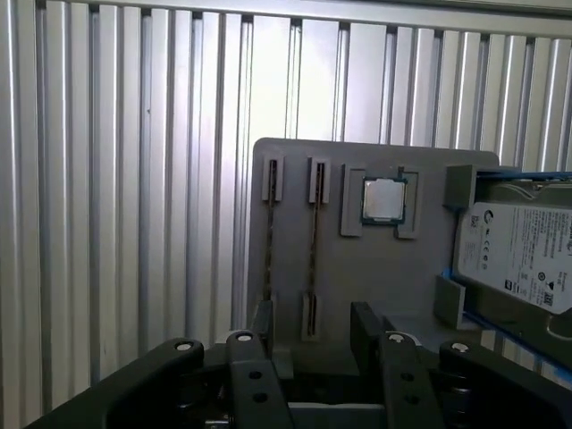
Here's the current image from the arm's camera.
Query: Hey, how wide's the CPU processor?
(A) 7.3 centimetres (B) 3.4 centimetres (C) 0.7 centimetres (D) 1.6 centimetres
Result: (B)
